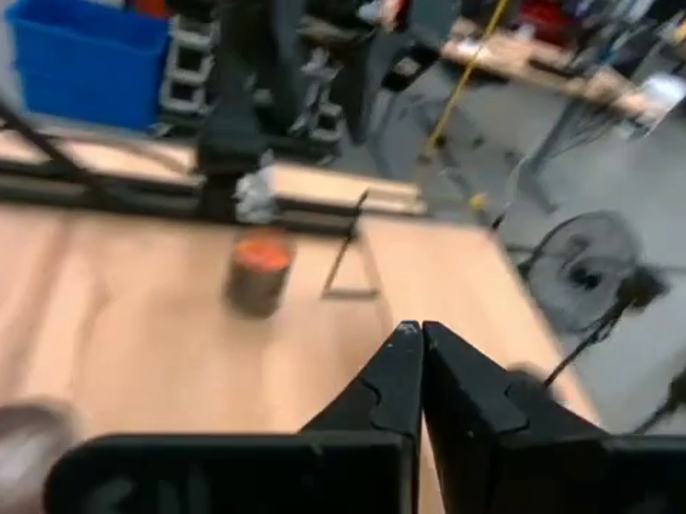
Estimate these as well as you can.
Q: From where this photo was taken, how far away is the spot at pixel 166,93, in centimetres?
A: The depth is 219.5 cm.
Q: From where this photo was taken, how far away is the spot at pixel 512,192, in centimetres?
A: The depth is 291.8 cm.
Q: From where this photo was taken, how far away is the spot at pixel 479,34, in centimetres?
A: The depth is 239.9 cm.
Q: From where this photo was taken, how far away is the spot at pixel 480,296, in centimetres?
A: The depth is 52.4 cm.
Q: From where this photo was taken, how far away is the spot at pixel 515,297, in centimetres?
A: The depth is 54.0 cm.
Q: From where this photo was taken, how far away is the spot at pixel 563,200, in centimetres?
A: The depth is 303.0 cm.
